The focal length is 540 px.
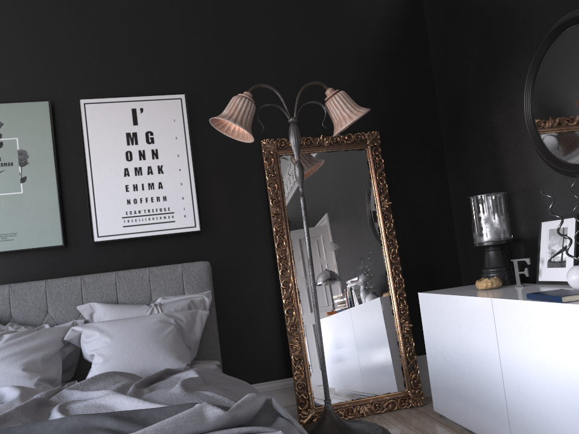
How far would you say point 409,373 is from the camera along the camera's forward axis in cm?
409

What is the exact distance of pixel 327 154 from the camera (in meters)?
4.31

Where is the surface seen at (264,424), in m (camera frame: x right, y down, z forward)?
(-0.09, 0.74, 1.90)

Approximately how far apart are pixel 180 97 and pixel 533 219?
2676 millimetres

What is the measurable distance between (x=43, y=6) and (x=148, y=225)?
1.80m

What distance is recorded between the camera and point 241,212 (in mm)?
4159

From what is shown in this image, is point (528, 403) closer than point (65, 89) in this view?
Yes

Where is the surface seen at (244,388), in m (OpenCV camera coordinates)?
(-0.24, 0.94, 2.90)

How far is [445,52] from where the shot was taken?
4397 mm

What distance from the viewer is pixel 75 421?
1.94 m

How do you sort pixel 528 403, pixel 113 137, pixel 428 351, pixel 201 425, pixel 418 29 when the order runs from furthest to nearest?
pixel 418 29
pixel 113 137
pixel 428 351
pixel 528 403
pixel 201 425

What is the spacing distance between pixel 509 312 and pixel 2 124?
11.6 ft

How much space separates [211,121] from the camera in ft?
11.6

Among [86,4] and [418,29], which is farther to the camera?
[418,29]

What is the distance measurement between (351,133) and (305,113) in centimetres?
41

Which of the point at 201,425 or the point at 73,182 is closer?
the point at 201,425

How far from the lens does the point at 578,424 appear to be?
7.69 ft

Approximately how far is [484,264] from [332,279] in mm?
1121

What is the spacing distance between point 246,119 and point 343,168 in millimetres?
1128

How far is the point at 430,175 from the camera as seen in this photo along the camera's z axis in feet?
14.8

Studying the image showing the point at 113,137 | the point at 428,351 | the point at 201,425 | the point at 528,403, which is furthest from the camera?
the point at 113,137

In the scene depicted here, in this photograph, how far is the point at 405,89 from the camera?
455cm

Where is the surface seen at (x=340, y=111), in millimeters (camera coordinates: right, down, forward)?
(346, -712, 3626)
